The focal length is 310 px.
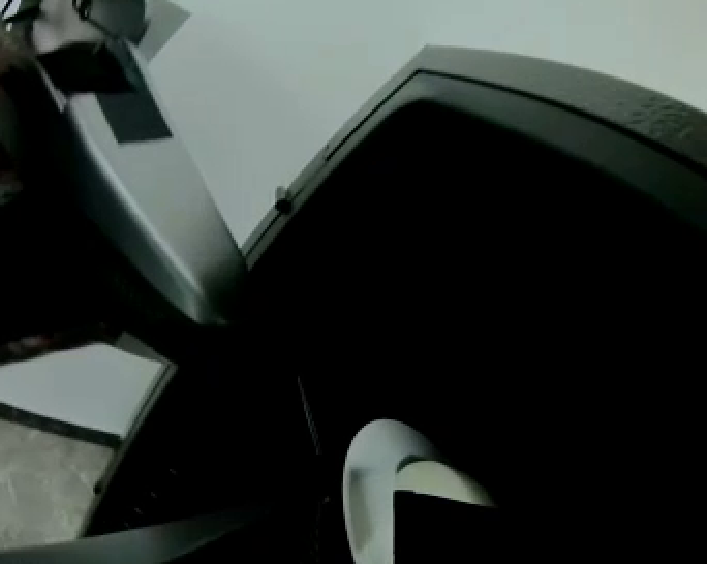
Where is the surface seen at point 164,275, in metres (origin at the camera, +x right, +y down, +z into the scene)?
(-0.046, -0.003, 0.070)

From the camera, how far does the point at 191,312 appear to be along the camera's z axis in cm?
7.5

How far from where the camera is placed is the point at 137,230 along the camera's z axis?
0.07 meters

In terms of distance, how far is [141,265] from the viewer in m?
0.07

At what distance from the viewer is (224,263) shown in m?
0.09

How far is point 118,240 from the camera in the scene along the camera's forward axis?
66 millimetres

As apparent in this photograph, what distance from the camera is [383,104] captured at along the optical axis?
0.494 ft

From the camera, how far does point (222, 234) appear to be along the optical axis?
0.292 feet

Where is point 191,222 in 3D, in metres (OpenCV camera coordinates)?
(-0.043, -0.017, 0.079)

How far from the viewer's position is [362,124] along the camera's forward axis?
0.15 meters

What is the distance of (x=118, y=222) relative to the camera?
0.215 ft
